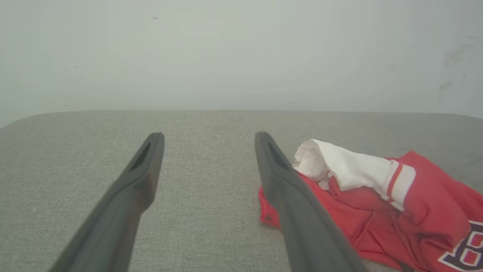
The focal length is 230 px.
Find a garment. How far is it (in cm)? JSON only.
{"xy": [393, 210], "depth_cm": 20.4}
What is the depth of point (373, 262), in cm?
20.4
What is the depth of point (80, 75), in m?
0.59
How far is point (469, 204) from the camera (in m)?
0.18
